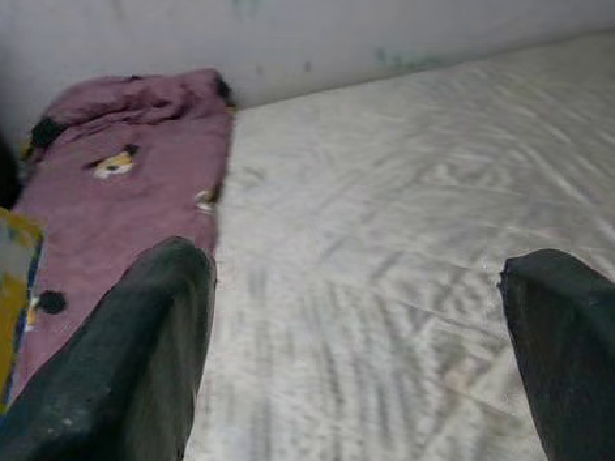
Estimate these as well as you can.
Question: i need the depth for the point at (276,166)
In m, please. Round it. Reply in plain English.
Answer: The distance from the camera to the point at (276,166) is 1.05m.

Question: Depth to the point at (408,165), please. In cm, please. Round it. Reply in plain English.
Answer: The distance from the camera to the point at (408,165) is 94cm.

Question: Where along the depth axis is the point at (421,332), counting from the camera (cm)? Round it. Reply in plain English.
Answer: The point at (421,332) appears at a camera distance of 61cm.

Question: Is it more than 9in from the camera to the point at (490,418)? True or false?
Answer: True

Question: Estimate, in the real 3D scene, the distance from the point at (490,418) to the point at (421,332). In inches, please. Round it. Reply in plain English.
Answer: The distance of the point at (490,418) from the point at (421,332) is about 5in.

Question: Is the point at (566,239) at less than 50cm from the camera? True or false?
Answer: False

